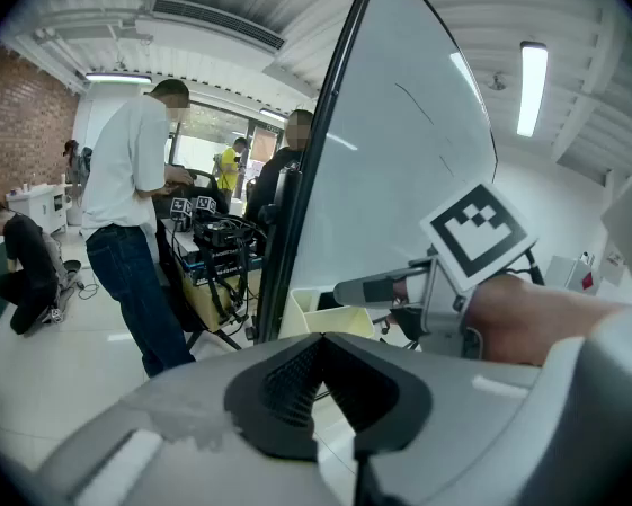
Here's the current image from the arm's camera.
<question>From where this photo was taken, how far away is the spot at pixel (x=291, y=196)? [m]</question>
<answer>0.200m</answer>
<question>Checking: how far is the box at (x=323, y=318) from my camera right now? [m]</question>
<answer>0.272m</answer>
<question>does the spot at pixel (x=206, y=327) exceed 2m in distance from the camera
Return a boolean.</question>
<answer>false</answer>
<question>I'm trying to figure out if the spot at pixel (x=296, y=311) or the spot at pixel (x=368, y=236) is closer to the camera. Which?</question>
<answer>the spot at pixel (x=296, y=311)</answer>
